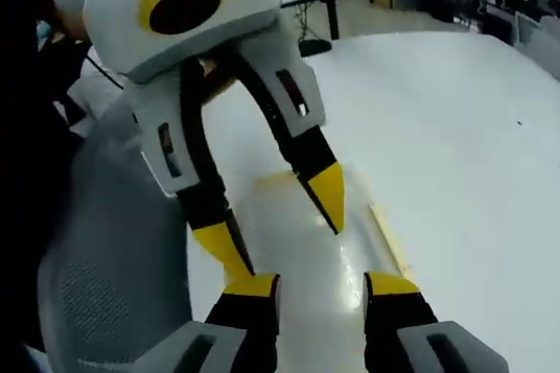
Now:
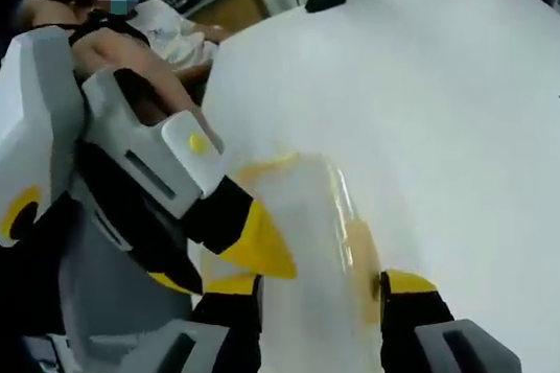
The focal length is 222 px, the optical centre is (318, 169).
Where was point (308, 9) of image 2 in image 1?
[297, 54]
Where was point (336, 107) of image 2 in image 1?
[333, 139]
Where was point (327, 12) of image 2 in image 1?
[315, 57]
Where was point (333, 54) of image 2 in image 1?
[325, 96]
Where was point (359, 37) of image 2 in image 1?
[346, 82]
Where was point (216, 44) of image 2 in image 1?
hidden
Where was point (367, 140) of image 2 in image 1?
[362, 166]
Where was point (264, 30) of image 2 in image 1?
hidden
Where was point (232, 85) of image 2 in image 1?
[229, 117]
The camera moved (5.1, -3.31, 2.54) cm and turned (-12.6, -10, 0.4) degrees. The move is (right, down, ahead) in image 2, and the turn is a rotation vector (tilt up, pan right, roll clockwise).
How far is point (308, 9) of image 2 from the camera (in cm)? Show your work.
Same point in image 1: (297, 54)
Lens distortion: too large to triangulate
Depth ≈ 41.8 cm
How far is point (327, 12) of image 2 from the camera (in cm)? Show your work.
Same point in image 1: (315, 57)
Lens distortion: too large to triangulate
Depth ≈ 40.4 cm
